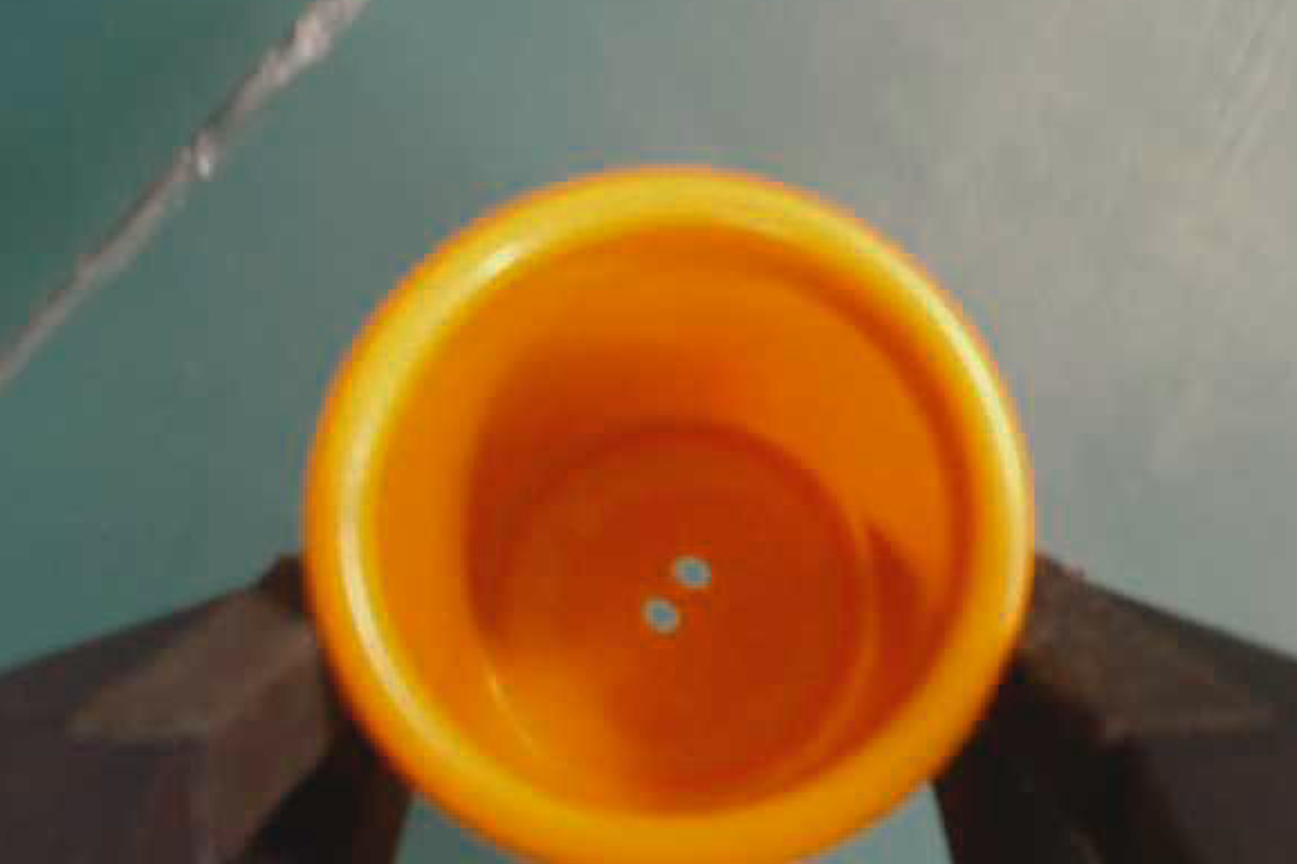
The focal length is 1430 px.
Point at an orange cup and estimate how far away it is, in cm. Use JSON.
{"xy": [669, 515], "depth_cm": 15.9}
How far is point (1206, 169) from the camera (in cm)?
23.7
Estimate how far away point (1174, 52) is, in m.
0.239
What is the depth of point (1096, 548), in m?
0.224
